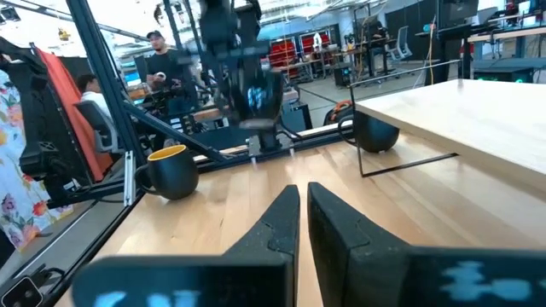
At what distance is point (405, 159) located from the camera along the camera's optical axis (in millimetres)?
583

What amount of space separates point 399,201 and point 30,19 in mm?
4953

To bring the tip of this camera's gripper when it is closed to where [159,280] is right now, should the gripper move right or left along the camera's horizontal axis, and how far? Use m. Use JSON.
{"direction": "left", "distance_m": 0.025}

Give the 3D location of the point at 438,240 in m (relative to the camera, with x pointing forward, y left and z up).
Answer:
(0.343, -0.205, -0.109)

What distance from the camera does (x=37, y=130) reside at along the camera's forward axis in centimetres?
71.7

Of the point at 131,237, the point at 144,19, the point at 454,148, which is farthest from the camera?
the point at 144,19

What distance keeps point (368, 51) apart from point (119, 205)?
5061 millimetres

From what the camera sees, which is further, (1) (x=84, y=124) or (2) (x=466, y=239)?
(1) (x=84, y=124)

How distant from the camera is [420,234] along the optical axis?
14.17 inches

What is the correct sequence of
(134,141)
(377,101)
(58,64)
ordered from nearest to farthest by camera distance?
1. (377,101)
2. (134,141)
3. (58,64)

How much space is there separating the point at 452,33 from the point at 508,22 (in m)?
0.56

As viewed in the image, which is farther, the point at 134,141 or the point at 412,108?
the point at 134,141

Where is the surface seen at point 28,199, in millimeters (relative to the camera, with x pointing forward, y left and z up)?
(2580, 2286, -430)

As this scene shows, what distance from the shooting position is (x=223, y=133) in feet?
6.54

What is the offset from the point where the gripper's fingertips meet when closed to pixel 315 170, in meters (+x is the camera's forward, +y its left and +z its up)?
(0.519, -0.085, -0.022)

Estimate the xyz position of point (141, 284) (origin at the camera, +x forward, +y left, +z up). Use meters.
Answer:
(0.036, 0.017, -0.017)

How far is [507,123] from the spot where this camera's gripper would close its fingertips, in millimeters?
267

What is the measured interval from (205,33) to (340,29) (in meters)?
4.92

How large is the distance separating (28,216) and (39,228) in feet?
0.51

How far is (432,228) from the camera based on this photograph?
365 millimetres

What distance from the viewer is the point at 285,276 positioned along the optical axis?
0.117 ft

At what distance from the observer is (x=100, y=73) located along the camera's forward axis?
0.69 metres

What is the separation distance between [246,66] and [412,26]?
204.62 inches

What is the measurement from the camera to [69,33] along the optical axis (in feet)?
12.99

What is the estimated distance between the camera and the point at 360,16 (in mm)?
4758

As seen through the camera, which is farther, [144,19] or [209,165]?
[144,19]

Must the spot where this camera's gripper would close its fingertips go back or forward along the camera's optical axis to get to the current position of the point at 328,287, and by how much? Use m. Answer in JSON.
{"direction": "back", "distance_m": 0.030}
